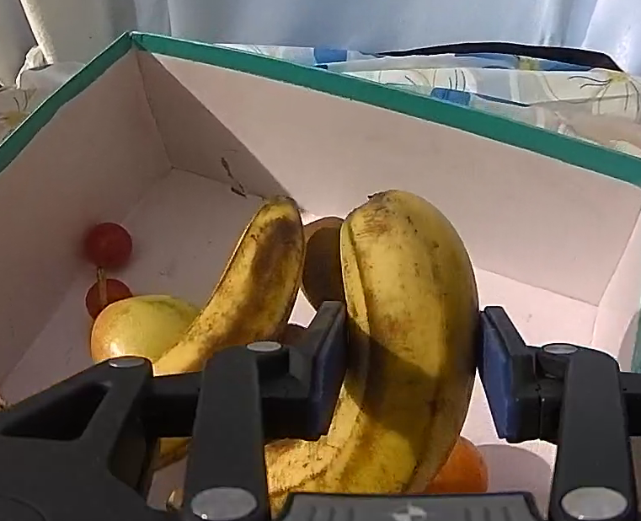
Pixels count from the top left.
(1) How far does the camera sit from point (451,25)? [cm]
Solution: Approximately 47.8 centimetres
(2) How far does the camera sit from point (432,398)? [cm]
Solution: Approximately 12.8 centimetres
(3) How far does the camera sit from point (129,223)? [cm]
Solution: Approximately 37.8 centimetres
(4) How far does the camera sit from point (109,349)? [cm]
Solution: Approximately 27.0 centimetres
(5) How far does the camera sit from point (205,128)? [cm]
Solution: Approximately 35.5 centimetres
